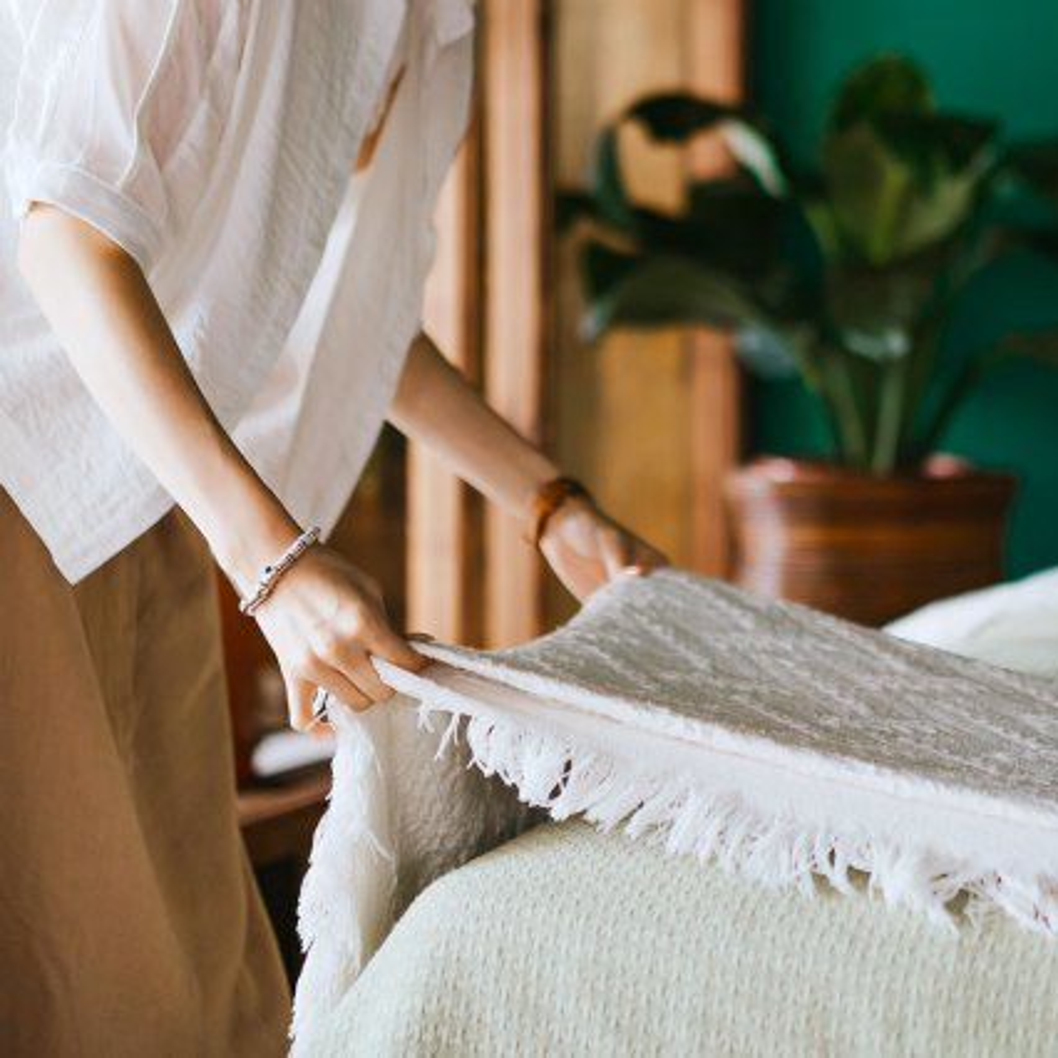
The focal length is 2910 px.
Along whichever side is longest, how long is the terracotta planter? My estimate is 28 cm.
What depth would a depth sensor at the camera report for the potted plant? About 294 cm.
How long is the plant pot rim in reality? Looks like 29 cm.
